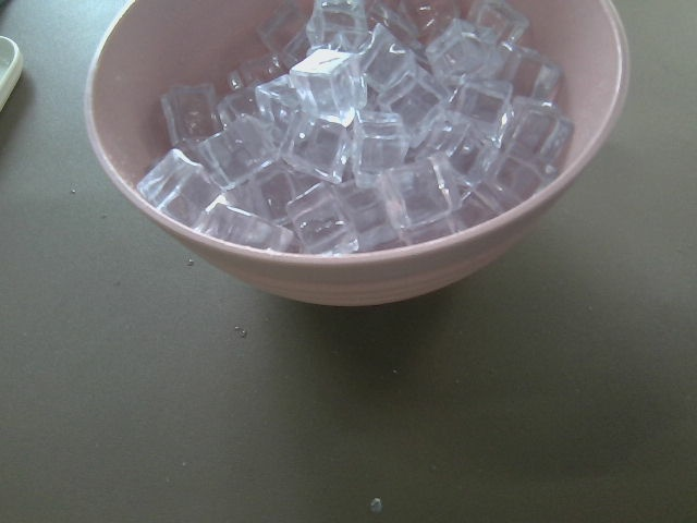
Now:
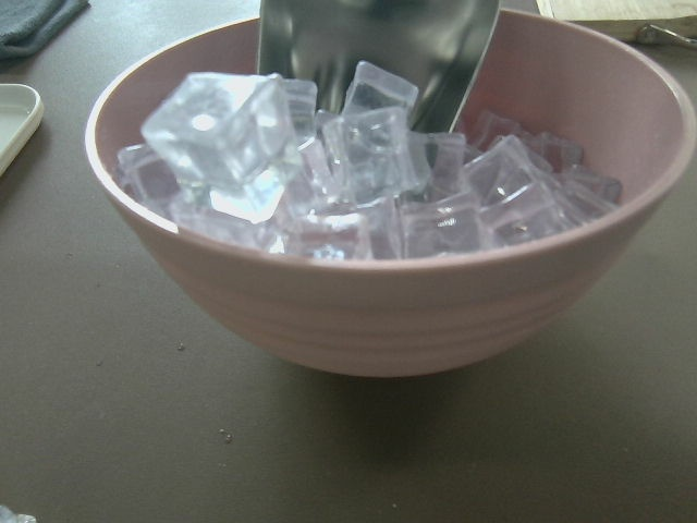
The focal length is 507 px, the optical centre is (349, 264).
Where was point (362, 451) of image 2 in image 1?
[362, 332]
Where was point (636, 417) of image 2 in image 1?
[598, 282]
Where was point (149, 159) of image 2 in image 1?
moved
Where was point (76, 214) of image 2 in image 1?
[72, 154]
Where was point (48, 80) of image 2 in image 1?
[21, 30]
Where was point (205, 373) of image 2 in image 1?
[215, 282]
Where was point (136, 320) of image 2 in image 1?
[145, 244]
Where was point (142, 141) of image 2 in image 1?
moved
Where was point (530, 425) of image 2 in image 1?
[507, 297]
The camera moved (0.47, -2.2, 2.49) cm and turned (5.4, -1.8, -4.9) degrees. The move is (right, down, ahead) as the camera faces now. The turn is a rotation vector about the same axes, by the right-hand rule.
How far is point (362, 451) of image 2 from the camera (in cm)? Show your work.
In image 1: (362, 332)
Lens distortion: small
With the camera's turn undone = (362, 332) rotated by (-5.4, 1.8, 4.9) degrees = (370, 383)
Disparity in y = 383 - 451 = -68 px
Pixels from centre = 383 - 264 = 119 px
Depth = (focal length * move down - pixels from centre * move ahead) / disparity = (507 * (-2.2) - 119 * 2.49) / (-68) = (-1115.4 - 296.31) / (-68) = -1411.71 / (-68) = 20.8 cm
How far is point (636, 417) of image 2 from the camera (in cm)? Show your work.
In image 1: (598, 282)
Lens distortion: small
With the camera's turn undone = (598, 282) rotated by (-5.4, 1.8, 4.9) degrees = (616, 353)
Disparity in y = 353 - 417 = -64 px
Pixels from centre = 353 - 264 = 89 px
Depth = (focal length * move down - pixels from centre * move ahead) / disparity = (507 * (-2.2) - 89 * 2.49) / (-64) = (-1115.4 - 221.61) / (-64) = -1337.01 / (-64) = 20.9 cm
